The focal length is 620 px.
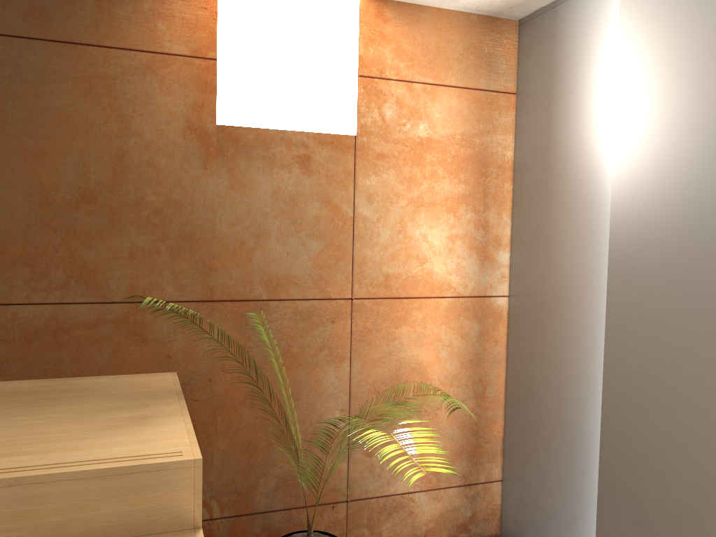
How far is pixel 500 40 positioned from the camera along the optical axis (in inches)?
115

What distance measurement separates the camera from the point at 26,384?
2.25 meters

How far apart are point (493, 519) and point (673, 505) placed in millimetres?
1231

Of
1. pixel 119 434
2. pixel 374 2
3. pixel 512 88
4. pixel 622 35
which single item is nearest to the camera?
pixel 119 434

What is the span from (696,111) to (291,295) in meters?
1.63

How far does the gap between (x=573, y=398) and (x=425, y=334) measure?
0.70 metres

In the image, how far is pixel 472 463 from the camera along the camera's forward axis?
300 centimetres

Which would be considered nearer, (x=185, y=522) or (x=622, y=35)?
(x=185, y=522)

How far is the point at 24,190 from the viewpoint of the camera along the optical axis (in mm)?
2279

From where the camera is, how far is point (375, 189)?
9.01ft

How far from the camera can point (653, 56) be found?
203 cm

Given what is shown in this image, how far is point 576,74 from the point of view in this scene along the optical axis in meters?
2.55

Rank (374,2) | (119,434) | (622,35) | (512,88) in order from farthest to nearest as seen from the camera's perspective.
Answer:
(512,88) > (374,2) > (622,35) > (119,434)

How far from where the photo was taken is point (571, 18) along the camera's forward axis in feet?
8.47

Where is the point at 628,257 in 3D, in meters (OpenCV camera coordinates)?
(0.93, -0.04, 2.12)

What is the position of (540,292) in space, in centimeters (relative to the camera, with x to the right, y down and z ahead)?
(82, 11, 278)

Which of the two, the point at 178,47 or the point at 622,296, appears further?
the point at 178,47

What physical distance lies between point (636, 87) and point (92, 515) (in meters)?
2.07

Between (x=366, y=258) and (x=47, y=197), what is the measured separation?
4.25 feet

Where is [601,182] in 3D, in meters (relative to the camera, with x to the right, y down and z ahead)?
(0.95, -0.34, 2.42)

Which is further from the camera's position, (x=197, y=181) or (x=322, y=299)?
(x=322, y=299)

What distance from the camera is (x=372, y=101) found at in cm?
272

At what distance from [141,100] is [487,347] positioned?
189 centimetres
